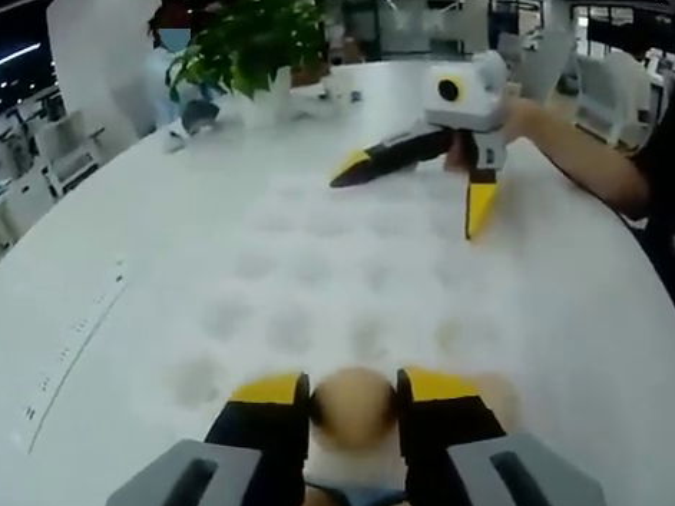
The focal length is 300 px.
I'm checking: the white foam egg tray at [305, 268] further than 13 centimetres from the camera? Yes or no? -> Yes
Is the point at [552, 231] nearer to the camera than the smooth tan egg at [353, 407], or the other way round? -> smooth tan egg at [353, 407]
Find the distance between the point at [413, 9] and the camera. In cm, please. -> 409.1
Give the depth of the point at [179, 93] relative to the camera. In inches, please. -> 24.9
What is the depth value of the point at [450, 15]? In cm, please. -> 399.7
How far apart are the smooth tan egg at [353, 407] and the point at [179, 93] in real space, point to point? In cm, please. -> 82.1
